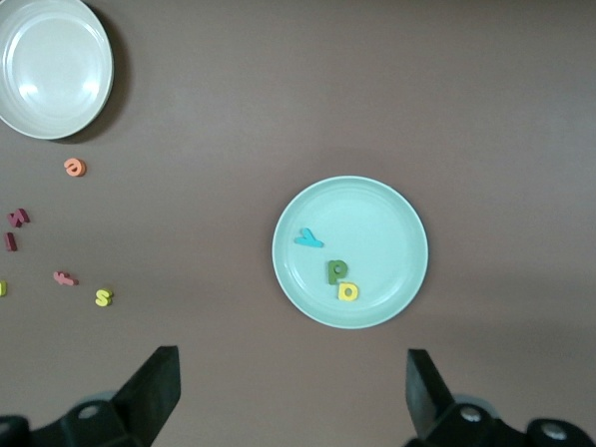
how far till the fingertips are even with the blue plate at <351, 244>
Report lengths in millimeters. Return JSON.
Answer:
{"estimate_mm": 350}
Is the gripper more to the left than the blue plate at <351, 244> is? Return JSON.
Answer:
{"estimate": true}
